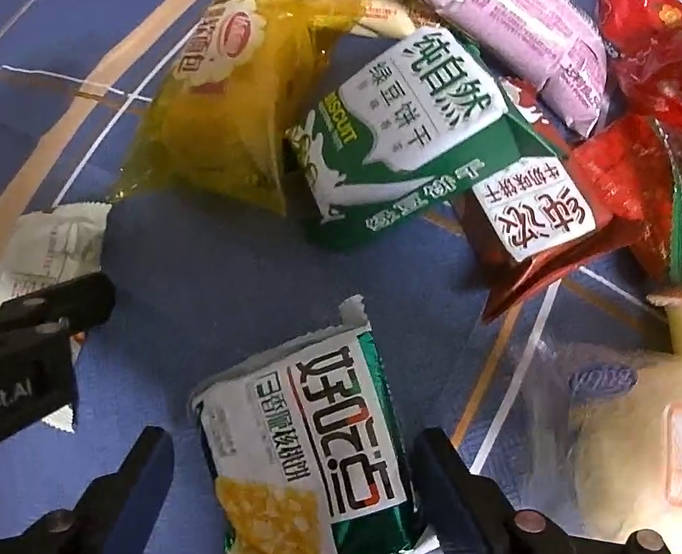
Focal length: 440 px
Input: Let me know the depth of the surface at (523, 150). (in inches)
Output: 4.4 in
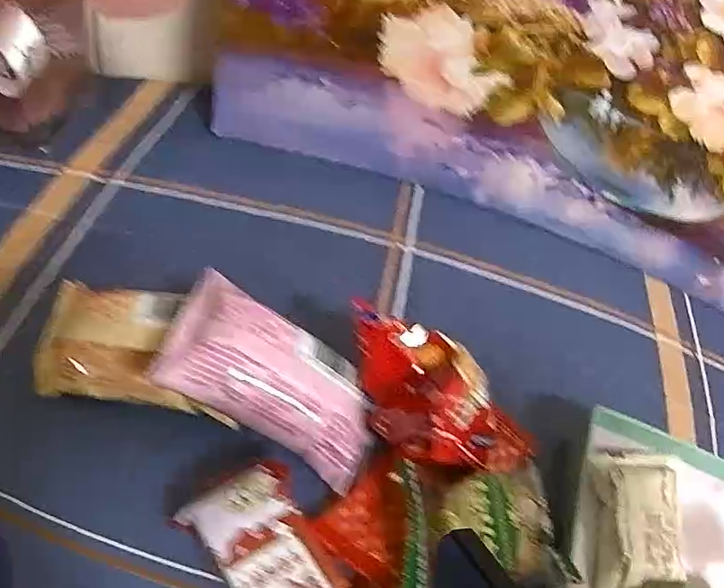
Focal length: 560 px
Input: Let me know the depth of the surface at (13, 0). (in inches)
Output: 9.4 in
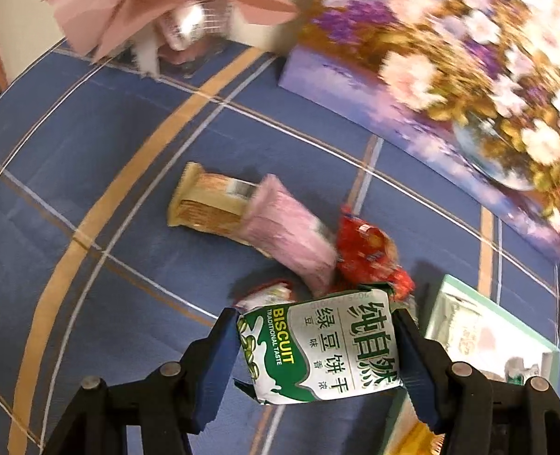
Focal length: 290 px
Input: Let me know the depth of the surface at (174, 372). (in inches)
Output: 2.9 in
